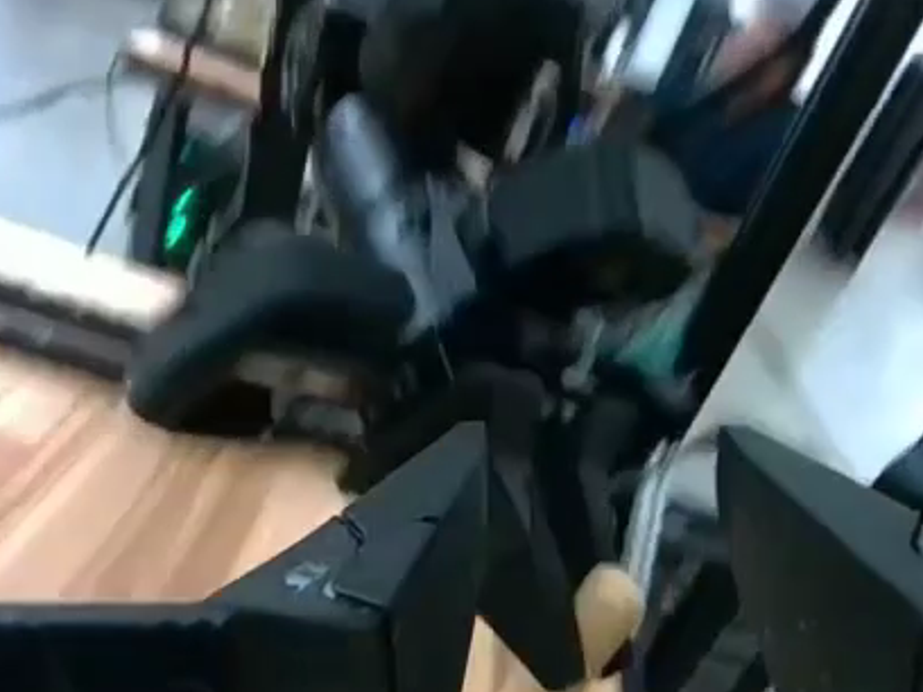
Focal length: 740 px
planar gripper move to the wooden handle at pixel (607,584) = right by 1.0 cm, down by 7.4 cm
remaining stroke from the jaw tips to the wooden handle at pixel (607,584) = 6.7 cm
